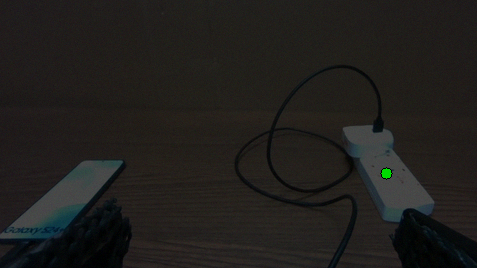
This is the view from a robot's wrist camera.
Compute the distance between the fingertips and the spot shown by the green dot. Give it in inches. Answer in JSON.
{"result_in": 12.5}

